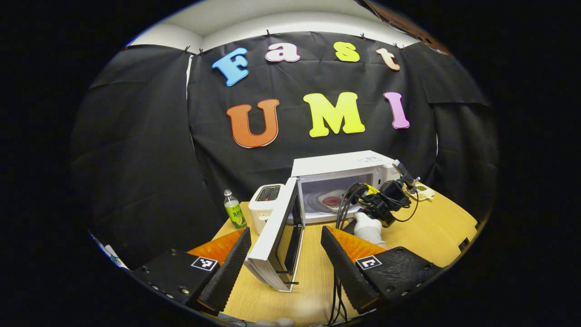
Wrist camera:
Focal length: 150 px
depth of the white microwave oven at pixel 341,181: 61.2 cm
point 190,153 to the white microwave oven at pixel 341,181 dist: 80.4 cm
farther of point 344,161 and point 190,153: point 190,153
